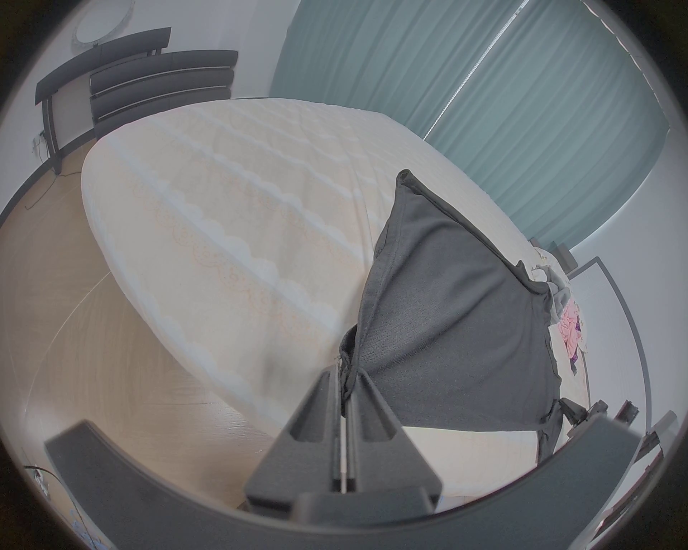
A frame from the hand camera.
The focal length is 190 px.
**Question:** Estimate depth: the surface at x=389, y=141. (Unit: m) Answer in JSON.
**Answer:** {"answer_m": 0.524}

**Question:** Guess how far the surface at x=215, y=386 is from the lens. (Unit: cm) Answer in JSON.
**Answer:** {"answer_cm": 9.7}

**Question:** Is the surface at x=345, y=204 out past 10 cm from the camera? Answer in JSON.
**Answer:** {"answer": true}

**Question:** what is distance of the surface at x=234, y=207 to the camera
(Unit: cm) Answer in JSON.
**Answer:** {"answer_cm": 14.8}

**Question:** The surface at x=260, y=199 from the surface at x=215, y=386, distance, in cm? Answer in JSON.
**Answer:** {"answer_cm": 16.3}

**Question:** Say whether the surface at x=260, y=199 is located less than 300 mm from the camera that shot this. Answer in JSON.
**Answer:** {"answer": true}

